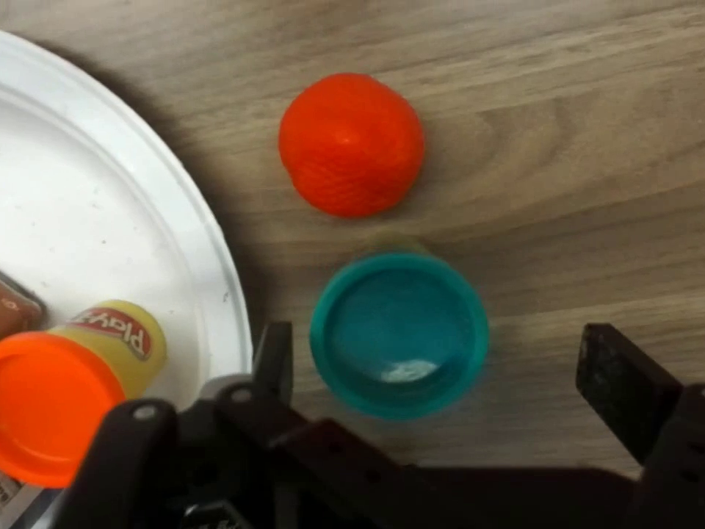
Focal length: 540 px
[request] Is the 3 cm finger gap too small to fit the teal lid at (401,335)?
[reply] yes
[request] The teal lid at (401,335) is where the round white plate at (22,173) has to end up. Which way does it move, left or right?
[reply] right
